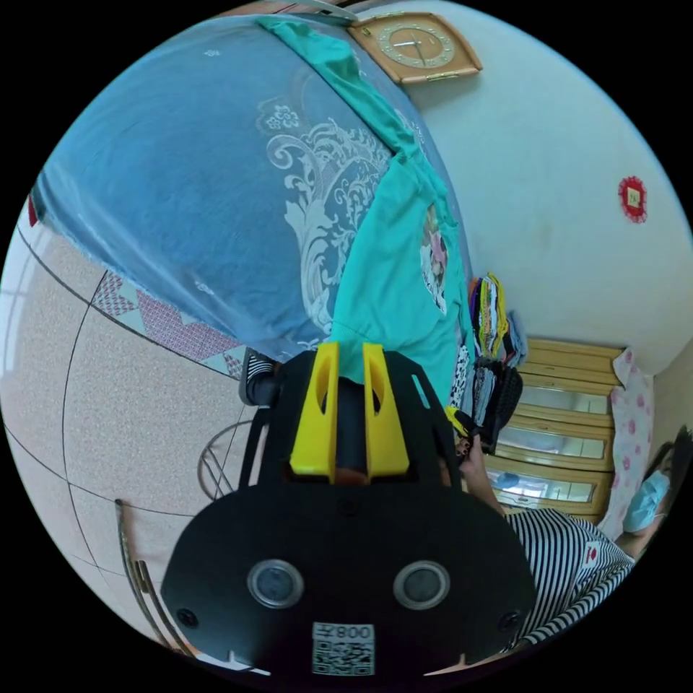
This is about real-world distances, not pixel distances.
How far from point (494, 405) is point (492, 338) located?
0.662 m

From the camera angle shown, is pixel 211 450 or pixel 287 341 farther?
pixel 211 450

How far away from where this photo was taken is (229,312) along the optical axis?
0.274 metres

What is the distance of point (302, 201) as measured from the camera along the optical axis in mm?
283

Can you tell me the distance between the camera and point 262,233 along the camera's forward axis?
9.51 inches

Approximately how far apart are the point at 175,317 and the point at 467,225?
85.99 inches

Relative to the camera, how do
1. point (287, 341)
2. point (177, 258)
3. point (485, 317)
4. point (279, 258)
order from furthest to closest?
point (485, 317), point (287, 341), point (279, 258), point (177, 258)

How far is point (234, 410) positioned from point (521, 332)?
115.16 inches

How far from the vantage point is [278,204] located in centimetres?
25.0

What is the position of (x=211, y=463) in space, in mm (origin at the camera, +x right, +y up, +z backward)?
(-833, -667, -959)

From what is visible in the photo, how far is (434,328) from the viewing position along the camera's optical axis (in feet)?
2.667

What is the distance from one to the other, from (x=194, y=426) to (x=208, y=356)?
1.321 ft

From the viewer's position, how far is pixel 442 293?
0.953m

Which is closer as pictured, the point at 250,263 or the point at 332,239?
the point at 250,263

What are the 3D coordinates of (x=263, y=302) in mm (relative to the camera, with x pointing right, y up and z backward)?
(-129, 77, -287)

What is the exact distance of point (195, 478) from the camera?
88.3cm

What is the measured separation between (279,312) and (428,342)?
61.2 centimetres

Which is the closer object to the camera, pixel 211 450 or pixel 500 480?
pixel 211 450

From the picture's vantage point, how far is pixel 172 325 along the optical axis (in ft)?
2.568

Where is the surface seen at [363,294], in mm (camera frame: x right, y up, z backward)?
(31, 122, -418)

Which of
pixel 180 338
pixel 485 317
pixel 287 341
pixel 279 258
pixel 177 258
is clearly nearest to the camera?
pixel 177 258

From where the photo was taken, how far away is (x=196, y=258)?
0.196 meters

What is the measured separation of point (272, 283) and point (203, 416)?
105.8cm
